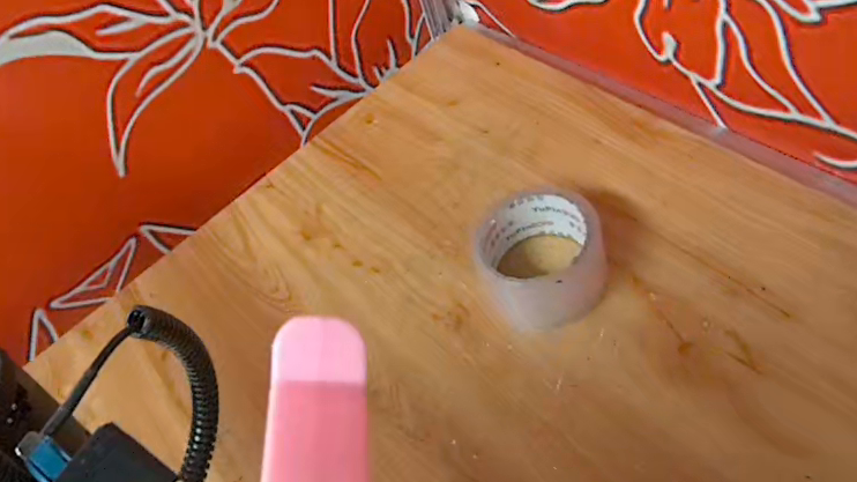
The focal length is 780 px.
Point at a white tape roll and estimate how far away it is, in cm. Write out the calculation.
Position in the image: (543, 301)
Opposite edges: (525, 192), (556, 326)
Apparent span = √((556 − 525)² + (326 − 192)²) = 138 px
Actual span ≈ 10.2 cm
Distance = focal length × actual span ÷ apparent span = 780 × 10.2 ÷ 138 = 57.7 cm
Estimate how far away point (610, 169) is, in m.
0.65
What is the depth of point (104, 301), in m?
0.85
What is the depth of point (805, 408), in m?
0.47
